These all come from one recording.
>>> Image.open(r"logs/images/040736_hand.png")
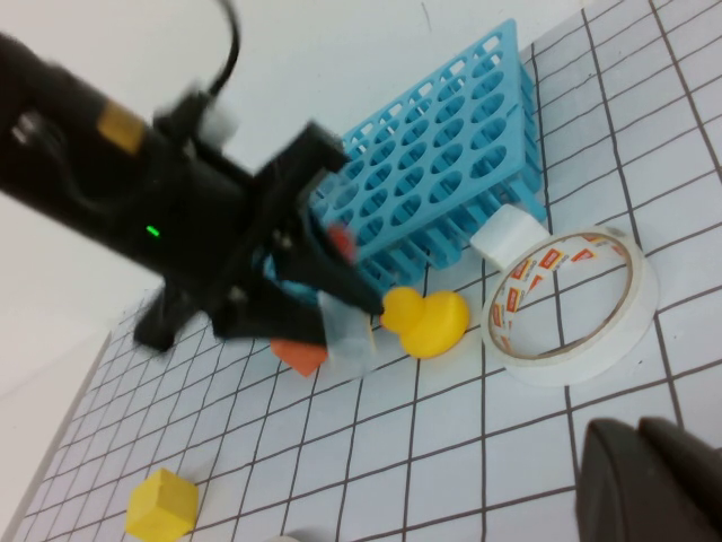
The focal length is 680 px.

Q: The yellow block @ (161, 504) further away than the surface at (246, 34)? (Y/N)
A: N
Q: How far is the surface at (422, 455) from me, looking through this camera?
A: 37.3 centimeters
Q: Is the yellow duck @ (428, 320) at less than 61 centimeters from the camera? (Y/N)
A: Y
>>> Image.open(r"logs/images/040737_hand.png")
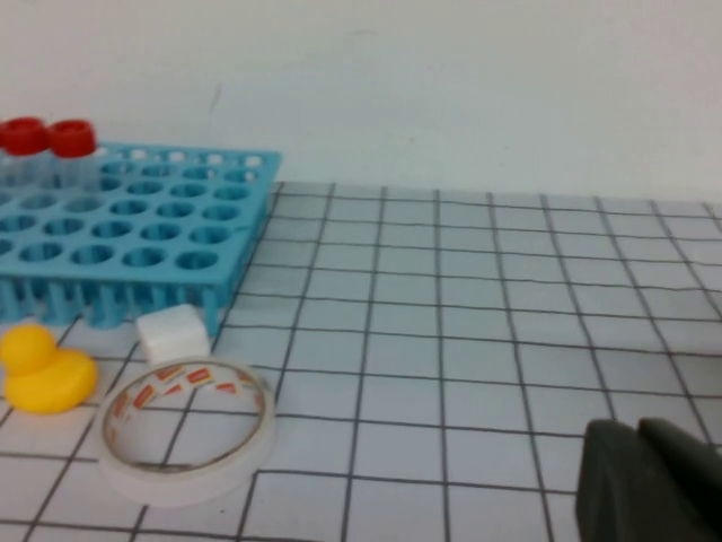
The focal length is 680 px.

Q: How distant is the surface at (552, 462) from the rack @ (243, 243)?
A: 22.8 centimeters
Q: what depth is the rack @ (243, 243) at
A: 44.2 centimeters
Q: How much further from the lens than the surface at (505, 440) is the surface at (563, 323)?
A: 9.1 centimeters
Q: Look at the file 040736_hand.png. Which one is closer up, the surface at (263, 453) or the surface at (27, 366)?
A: The surface at (263, 453)
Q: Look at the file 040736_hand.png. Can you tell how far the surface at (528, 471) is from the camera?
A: 32.3 centimeters
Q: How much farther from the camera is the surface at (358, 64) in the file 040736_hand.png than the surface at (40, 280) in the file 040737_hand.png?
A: 20.1 centimeters
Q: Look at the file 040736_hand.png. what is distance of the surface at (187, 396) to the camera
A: 60.5 centimeters
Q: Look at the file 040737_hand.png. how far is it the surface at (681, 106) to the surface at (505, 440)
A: 36.5 centimeters
